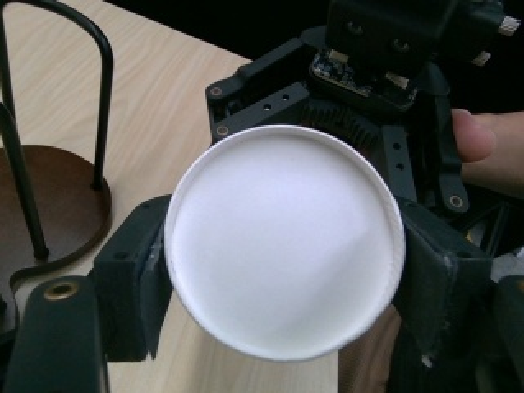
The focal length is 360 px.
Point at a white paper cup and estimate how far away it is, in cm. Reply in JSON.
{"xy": [283, 227], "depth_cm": 8.3}
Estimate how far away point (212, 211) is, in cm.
8.4
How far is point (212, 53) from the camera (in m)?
0.477
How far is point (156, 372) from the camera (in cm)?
20.4
